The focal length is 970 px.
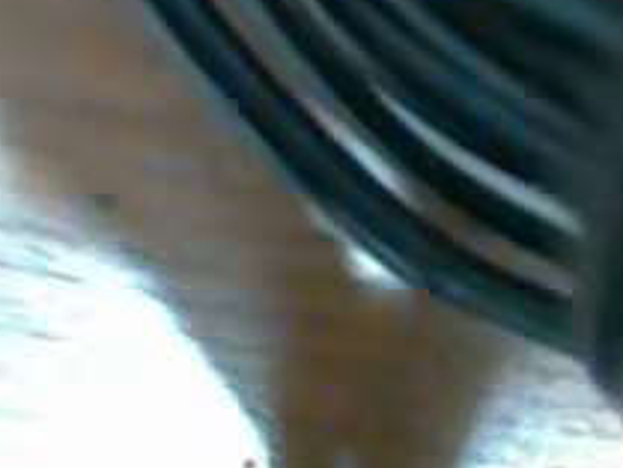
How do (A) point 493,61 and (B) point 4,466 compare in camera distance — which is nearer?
(A) point 493,61

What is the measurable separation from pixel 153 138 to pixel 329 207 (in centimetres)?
1.5

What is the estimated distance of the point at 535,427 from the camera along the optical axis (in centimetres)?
9.1

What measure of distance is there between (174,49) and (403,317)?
31mm

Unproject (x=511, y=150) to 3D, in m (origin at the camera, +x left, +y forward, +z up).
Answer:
(-0.015, 0.075, 0.006)

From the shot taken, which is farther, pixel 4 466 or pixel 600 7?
pixel 4 466

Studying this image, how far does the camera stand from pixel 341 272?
8.2cm

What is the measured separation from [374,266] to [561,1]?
2.6 centimetres

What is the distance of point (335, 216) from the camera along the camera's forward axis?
77mm

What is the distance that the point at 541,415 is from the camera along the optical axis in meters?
0.090

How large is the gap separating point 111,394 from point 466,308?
3.3 centimetres

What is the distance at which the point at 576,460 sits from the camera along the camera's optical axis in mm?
94

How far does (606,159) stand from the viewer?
75 millimetres

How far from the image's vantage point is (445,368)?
0.286 feet

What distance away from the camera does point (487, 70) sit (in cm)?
7.1

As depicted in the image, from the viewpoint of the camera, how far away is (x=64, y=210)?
7.8 centimetres

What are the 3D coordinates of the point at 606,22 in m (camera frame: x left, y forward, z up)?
(-0.021, 0.069, 0.015)

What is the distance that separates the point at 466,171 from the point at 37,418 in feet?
0.150

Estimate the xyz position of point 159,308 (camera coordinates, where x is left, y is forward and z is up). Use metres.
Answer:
(0.013, 0.083, -0.006)
